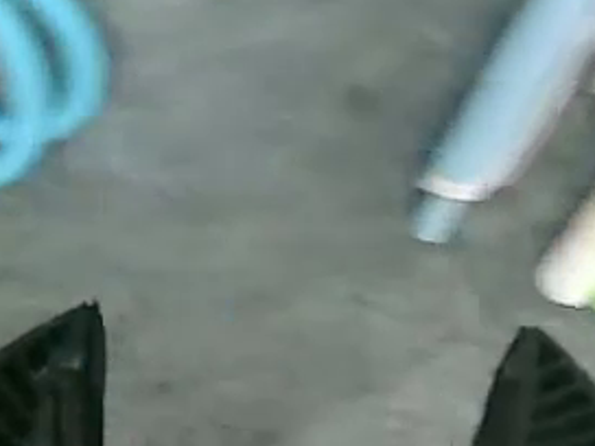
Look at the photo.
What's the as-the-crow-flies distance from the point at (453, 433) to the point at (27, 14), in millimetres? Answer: 136
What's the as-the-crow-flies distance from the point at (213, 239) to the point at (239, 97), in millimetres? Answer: 30
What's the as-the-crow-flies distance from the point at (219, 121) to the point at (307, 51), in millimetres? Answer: 22
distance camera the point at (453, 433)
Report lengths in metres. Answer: 0.236
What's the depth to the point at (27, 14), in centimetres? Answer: 17.9
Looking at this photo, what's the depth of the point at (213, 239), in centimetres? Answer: 20.4
